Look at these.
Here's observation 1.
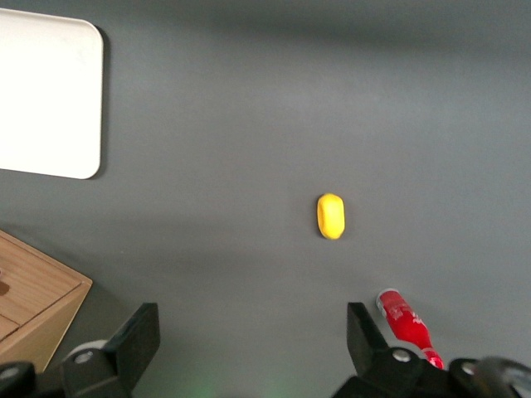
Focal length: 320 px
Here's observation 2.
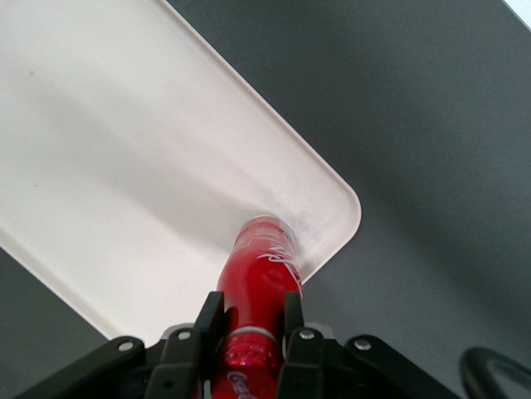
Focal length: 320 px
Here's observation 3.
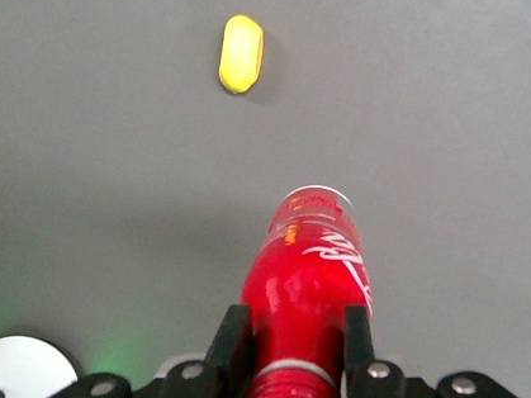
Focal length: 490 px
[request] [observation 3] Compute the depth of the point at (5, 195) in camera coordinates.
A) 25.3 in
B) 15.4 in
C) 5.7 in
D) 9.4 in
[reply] A
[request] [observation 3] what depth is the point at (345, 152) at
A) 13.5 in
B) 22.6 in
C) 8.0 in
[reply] B
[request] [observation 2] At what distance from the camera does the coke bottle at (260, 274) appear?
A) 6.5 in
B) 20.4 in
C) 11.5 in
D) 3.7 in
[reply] A
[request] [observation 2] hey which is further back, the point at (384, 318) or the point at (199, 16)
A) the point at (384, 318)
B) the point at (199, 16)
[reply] A
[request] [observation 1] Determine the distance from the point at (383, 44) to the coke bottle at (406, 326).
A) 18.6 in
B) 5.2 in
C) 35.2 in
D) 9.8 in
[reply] A
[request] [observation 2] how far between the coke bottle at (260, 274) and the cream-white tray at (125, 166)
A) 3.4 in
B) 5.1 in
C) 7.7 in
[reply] C
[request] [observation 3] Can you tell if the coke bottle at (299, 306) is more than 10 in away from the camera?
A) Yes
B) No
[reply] B
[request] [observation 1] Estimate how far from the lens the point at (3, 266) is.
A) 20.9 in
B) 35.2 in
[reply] A
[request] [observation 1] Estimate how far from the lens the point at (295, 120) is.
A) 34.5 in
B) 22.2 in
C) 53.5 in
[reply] B
